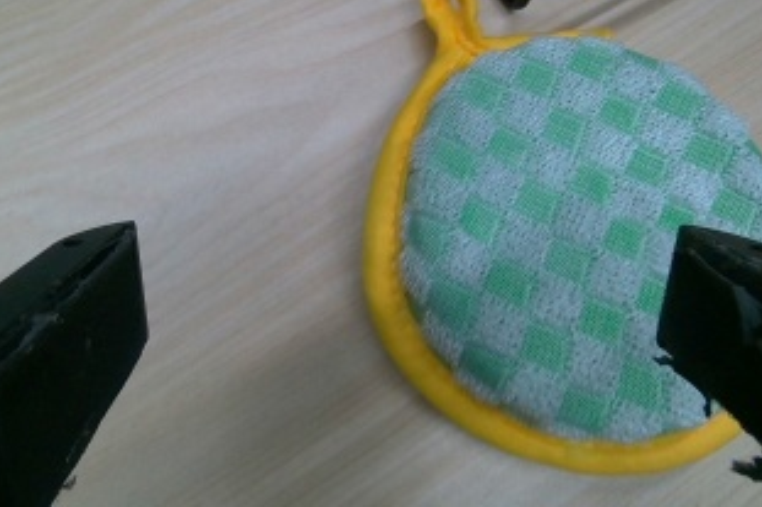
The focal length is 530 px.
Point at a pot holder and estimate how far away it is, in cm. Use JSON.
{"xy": [564, 150], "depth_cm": 13.7}
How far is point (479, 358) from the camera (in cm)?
12.4
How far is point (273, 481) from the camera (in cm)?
13.9
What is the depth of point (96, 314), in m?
0.075
